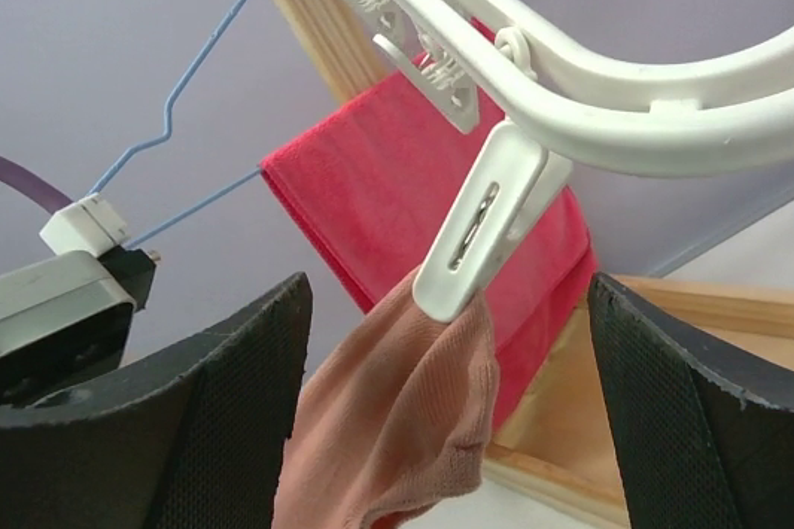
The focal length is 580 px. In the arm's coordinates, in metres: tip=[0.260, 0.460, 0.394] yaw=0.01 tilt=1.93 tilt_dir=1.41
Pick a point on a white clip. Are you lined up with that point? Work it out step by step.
White clip: pixel (516, 178)
Going straight down, the gripper lands at: (448, 289)
Gap right in the picture ≈ 0.028 m
Gap up in the picture ≈ -0.004 m
Picture right, in the arm's axes = (cos(yaw), sin(yaw)) = (cos(0.01), sin(0.01)) = (1.000, 0.010)
Picture up, in the arm's axes = (-sin(yaw), cos(yaw)) = (-0.010, 1.000)
Move = gap right × picture right + gap up × picture up = 0.028 × (1.000, 0.010) + (-0.004) × (-0.010, 1.000) = (0.028, -0.004) m
Goal = tip + move = (0.260, 0.460) + (0.028, -0.004) = (0.288, 0.456) m
Distance to move = √(0.028² + (-0.004)²) = 0.028 m
Lined up (within 0.02 m)? 0.028 ≥ 0.02, so no
